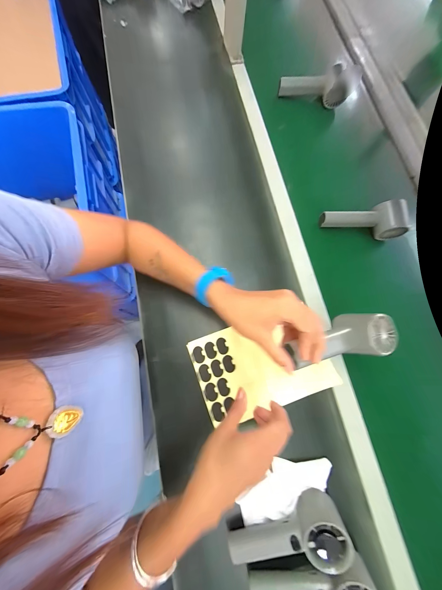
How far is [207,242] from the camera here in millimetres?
427

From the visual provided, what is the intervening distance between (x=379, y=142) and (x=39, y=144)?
4.069ft

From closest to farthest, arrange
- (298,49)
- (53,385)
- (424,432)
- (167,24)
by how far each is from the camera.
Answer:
(53,385) → (424,432) → (167,24) → (298,49)

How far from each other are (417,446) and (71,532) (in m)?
0.743

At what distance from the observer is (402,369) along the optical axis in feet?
2.130

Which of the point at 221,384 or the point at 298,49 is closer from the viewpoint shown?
the point at 221,384

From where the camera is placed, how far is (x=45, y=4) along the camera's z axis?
2.232ft

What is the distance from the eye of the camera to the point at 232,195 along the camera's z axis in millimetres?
465

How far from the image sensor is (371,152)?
2.988 ft

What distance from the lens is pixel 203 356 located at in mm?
368

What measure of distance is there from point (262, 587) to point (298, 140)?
2.715 ft

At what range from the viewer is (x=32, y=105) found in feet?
1.815

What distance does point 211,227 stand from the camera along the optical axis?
0.434m

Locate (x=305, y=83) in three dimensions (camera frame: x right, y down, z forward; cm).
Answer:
(20.1, -50.2, 49.2)

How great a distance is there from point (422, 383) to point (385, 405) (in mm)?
121

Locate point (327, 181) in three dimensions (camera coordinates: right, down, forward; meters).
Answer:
(0.311, -0.330, 0.603)

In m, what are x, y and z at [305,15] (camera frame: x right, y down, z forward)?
(0.308, -1.019, 0.757)

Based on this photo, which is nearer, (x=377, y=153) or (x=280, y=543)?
(x=280, y=543)

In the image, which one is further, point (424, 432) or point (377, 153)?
point (377, 153)

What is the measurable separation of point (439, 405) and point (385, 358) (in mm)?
161

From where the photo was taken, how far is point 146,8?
2.007 feet

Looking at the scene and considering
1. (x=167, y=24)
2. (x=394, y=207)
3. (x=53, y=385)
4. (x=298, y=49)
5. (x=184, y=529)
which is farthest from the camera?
(x=298, y=49)

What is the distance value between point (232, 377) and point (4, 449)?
279 mm
